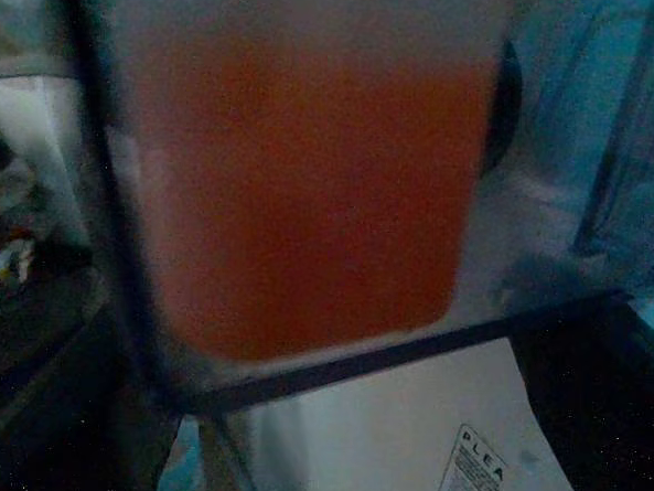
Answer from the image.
At what distance from the camera does point 599,395 appear? (in cm) A rough figure will do. Leave out the unit.

7

Give the depth of point 587,483 relative to the camera. (in cm) A rough figure will do. Leave out the unit.

7

Give me the depth of point 550,403. (in cm) A rough figure will do. Leave out the unit.

8

How far is point 629,331 from where the picture was taken? (in cm) A rough figure will do. Leave out the unit.

7

how far away is point 567,373 from the camera in this shot
(in cm) A rough figure will do. Leave out the unit.

7

Camera-to-point 116,374 range? (in cm) A rough figure will do. Leave out the unit.

6

